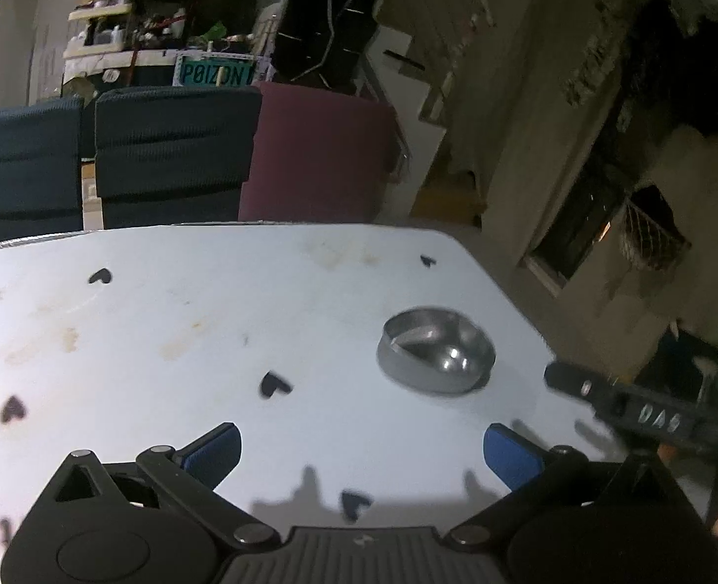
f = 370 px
Q1. Estimate how far the surface at (x=217, y=95) lies from the maroon chair seen at (x=319, y=153) in the physical scene. Use centimeters.
A1. The maroon chair seen at (x=319, y=153) and the surface at (x=217, y=95) sit about 102.6 centimeters from each other.

Q2. Give me the depth of the surface at (x=478, y=188). Use centimeters.
A2. The surface at (x=478, y=188) appears at a camera distance of 270.9 centimeters.

Q3. between the maroon chair seen at (x=319, y=153) and the steel bowl seen at (x=436, y=351) which is further from camera
A3. As for the maroon chair seen at (x=319, y=153) and the steel bowl seen at (x=436, y=351), the farther away is the maroon chair.

Q4. What is the distance between the camera and the white table seen at (x=166, y=326) in centimeters?
A4. The camera depth at the white table seen at (x=166, y=326) is 30.2 centimeters.

Q5. Is the surface at (x=562, y=262) farther from the camera than the surface at (x=112, y=192)? (Y/N)
A5. Y

Q6. How far into the scene is the surface at (x=494, y=178), counting from the camera in centimeters?
A6. The z-distance from the camera to the surface at (x=494, y=178) is 256.0 centimeters.

Q7. depth of the surface at (x=217, y=95)
Use centimeters.
A7. The surface at (x=217, y=95) appears at a camera distance of 68.8 centimeters.

